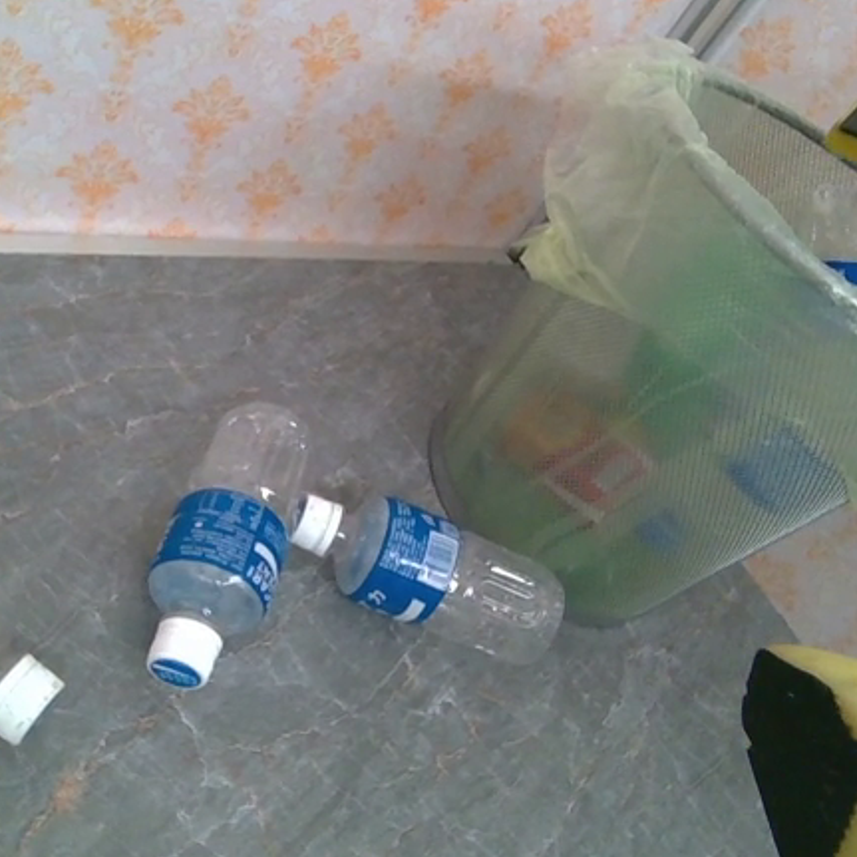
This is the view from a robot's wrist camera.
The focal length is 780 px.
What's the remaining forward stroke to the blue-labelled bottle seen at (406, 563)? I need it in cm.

27.5 centimetres

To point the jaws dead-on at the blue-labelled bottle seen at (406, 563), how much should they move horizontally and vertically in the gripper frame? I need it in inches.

1.1 inches right, 7.6 inches down

